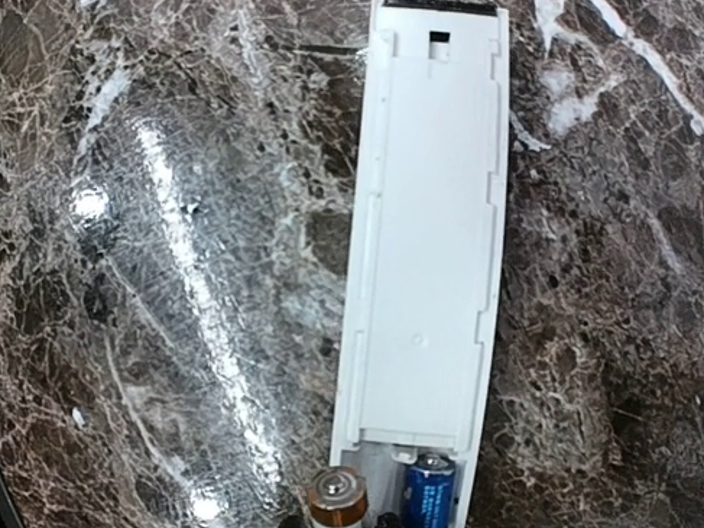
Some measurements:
From where the picture was taken, pixel 73,110 is about 12 centimetres away.
Pixel 696,470 and pixel 73,110 are 20 centimetres apart.
Pixel 633,408 has a depth from the camera of 11 centimetres.
The range from the camera to pixel 696,470 is 10 centimetres.
From the lens, pixel 29,122 is about 13 centimetres away.
